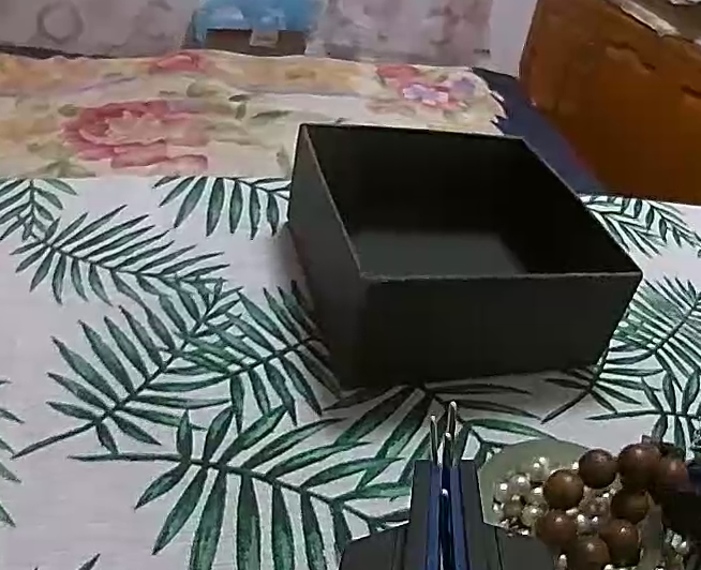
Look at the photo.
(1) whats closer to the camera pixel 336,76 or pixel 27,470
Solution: pixel 27,470
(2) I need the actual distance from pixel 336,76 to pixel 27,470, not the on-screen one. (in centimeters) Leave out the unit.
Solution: 128.8
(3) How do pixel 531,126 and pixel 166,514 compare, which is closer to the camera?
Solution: pixel 166,514
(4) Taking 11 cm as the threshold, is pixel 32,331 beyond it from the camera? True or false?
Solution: true
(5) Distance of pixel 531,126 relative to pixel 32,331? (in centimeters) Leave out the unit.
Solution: 129.1
